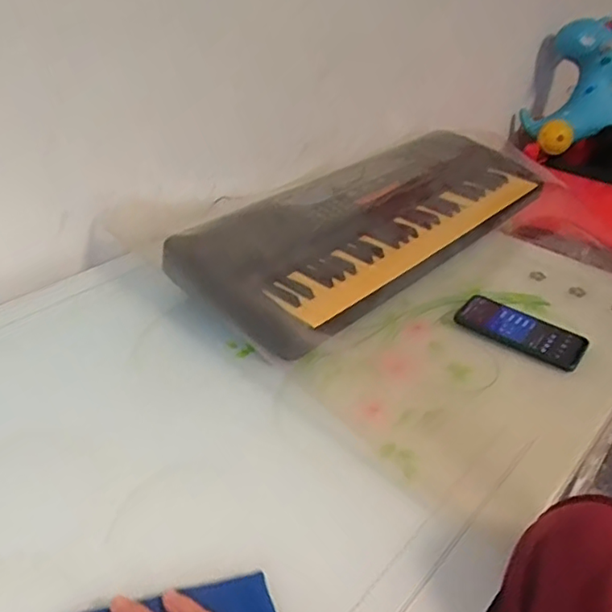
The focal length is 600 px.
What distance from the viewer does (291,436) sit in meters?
0.649

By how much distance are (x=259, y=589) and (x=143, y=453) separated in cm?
21.8

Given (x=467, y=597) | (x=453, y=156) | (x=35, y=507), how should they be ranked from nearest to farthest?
(x=467, y=597) → (x=35, y=507) → (x=453, y=156)

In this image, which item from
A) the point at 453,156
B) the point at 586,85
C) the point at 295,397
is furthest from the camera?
the point at 586,85

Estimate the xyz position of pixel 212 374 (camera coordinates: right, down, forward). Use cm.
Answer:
(-11.1, 8.2, 71.7)

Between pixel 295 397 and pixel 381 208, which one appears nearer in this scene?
pixel 295 397

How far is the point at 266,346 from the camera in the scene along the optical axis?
719mm

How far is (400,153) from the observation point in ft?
3.532

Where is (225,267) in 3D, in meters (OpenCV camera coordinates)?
(-0.101, -0.048, 0.750)

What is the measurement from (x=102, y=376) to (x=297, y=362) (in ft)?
0.768

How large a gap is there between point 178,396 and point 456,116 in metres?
0.965

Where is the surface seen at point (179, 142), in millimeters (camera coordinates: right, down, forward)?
(-200, -259, 949)

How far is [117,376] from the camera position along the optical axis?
2.358ft

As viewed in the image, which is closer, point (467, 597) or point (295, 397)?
point (467, 597)

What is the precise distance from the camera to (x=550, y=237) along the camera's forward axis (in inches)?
45.04

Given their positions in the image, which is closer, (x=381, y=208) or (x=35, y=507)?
(x=35, y=507)

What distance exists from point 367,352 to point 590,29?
4.241ft

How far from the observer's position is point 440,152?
1.116m

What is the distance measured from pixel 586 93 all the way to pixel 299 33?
85.3 cm

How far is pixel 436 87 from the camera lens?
1.328m

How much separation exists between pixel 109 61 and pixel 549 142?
1.208 metres

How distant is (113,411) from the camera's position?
0.681 metres

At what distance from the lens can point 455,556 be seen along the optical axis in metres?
0.542
